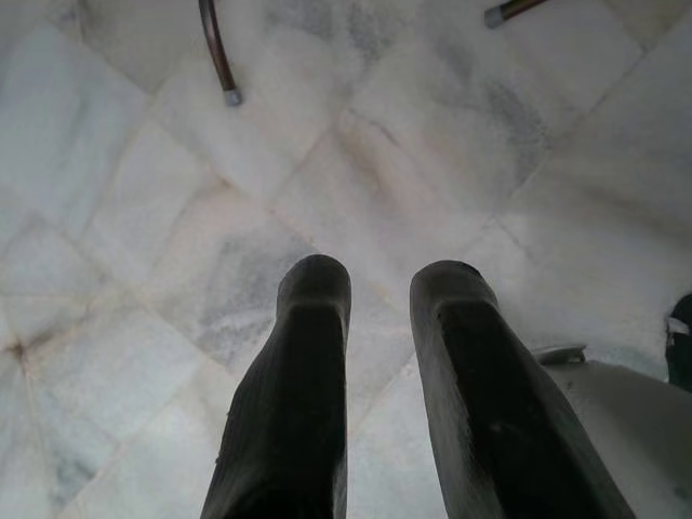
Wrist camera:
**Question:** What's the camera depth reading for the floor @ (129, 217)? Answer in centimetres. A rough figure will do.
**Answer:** 71 centimetres.

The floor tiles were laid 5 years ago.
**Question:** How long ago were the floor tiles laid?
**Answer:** 5 years ago.

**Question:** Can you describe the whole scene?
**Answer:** Two dark gripper fingers point out over a pale, marble-like tiled floor with grey and brownish markings. At the top, two thin brown metal legs or tubes with grey end caps come into view. At the lower right there is a pale grey rounded object, with something dark at the right edge.

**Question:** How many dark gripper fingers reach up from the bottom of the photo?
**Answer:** Two.

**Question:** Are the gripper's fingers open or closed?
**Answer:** Open.

